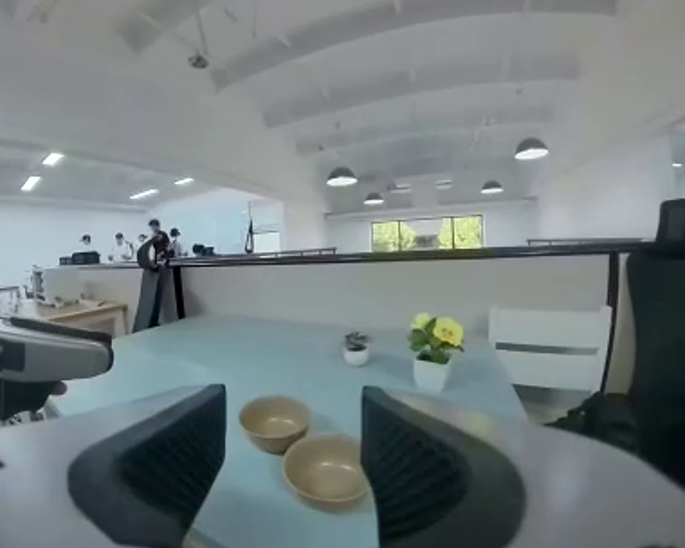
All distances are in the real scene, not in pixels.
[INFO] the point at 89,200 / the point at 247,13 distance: 4.74 m
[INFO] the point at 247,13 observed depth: 2.04 m
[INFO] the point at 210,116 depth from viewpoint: 3.47 m
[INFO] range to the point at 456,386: 0.55 m
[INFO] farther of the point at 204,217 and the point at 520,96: the point at 204,217
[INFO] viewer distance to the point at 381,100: 3.96 m
